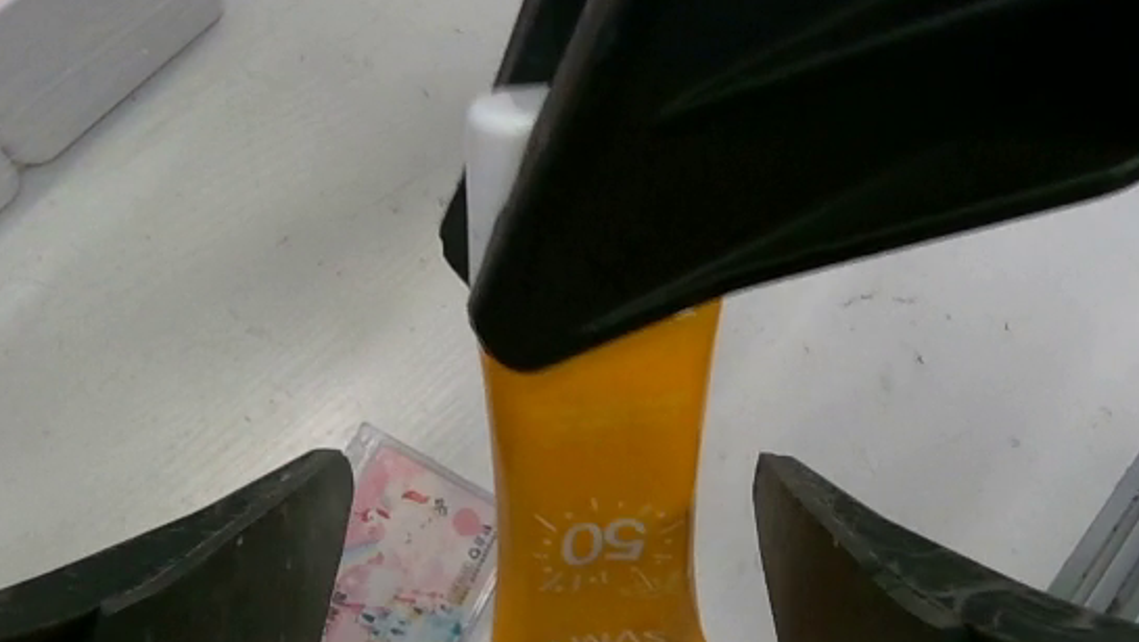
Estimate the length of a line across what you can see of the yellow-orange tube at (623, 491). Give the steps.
Actual span ~ 2.8 cm
Edges: (497, 492), (693, 491)
Span in the image = sqrt((693 - 497)**2 + (492 - 491)**2) = 196 px
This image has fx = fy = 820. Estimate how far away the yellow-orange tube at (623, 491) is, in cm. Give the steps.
Distance from the camera = focal length * actual span / span in the image = 820 * 2.8 / 196 = 11.7 cm
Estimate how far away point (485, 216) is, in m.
0.099
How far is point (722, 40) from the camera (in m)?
0.080
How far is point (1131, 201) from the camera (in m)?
0.400
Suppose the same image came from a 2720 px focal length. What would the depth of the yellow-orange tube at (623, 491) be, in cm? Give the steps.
Distance from the camera = focal length * actual span / span in the image = 2720 * 2.8 / 196 = 38.9 cm
